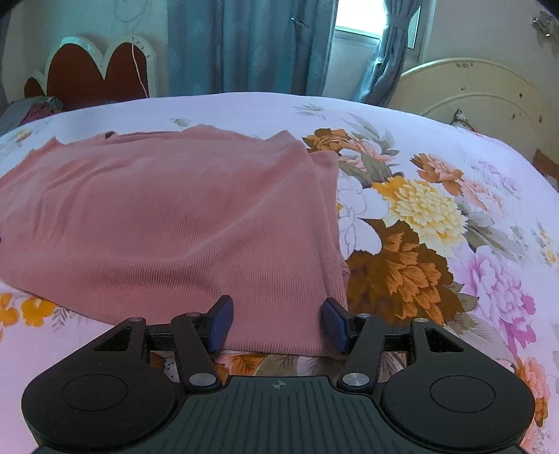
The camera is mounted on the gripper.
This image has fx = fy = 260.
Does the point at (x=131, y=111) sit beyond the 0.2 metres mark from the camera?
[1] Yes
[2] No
1
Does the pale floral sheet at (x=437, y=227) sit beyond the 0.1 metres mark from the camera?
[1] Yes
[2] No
1
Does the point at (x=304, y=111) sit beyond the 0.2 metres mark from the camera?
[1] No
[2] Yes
2
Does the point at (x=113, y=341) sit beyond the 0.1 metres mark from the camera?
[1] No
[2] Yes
1
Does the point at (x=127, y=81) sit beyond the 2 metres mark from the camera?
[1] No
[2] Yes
1
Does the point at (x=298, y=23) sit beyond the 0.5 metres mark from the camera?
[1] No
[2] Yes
2
